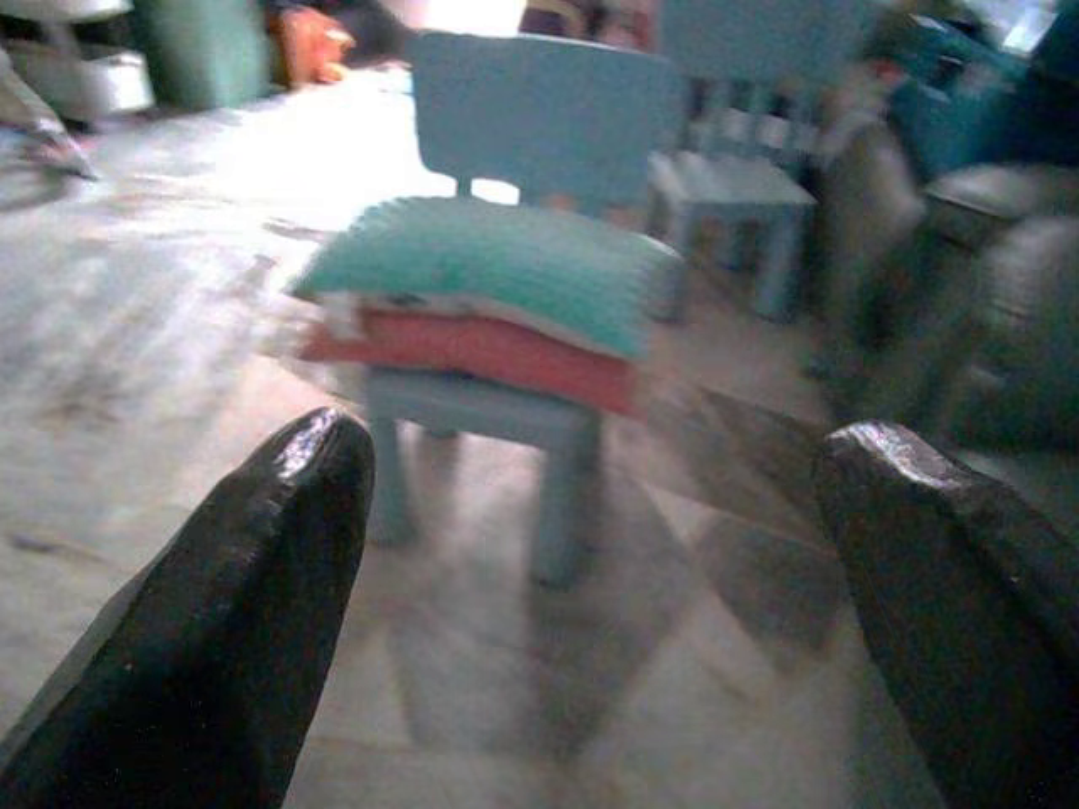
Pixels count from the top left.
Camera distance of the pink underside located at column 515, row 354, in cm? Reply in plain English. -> From the lens, the pink underside located at column 515, row 354 is about 84.4 centimeters away.
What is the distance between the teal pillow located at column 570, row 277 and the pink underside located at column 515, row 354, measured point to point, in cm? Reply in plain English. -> The distance separating the teal pillow located at column 570, row 277 and the pink underside located at column 515, row 354 is roughly 11.8 centimeters.
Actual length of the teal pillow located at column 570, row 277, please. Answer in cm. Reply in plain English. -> The overall length of the teal pillow located at column 570, row 277 works out to 39.1 centimeters.
